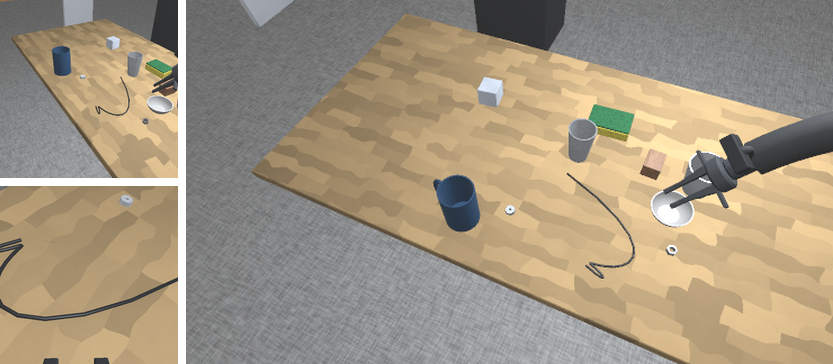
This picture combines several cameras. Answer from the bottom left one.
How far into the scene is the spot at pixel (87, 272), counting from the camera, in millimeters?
Around 317 mm.

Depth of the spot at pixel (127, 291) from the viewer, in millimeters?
Around 313 mm.

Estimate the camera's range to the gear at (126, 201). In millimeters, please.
Around 414 mm.

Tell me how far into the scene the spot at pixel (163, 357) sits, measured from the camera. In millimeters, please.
Around 269 mm.

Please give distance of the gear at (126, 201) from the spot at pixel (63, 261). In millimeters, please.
Around 177 mm.

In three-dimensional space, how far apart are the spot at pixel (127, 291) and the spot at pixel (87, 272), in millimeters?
Around 58 mm.

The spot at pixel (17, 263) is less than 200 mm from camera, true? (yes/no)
No.

